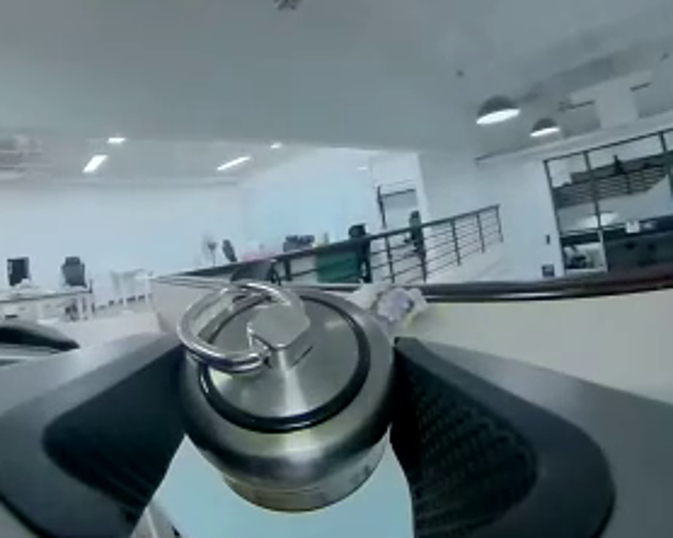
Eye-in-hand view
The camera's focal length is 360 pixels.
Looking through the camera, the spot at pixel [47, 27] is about 1.7 m away.
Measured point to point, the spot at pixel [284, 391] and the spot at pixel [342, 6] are 3.9 m apart.
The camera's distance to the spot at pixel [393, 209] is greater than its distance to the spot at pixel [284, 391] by 5.5 m.
